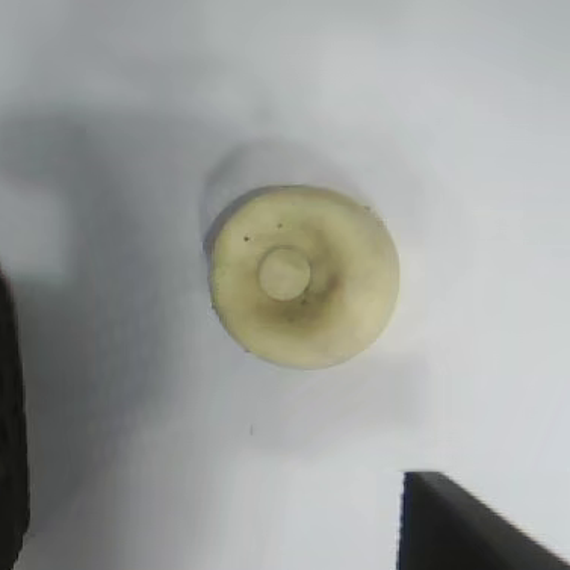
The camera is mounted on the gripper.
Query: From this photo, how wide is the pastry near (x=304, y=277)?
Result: I'd put it at 6.1 centimeters.
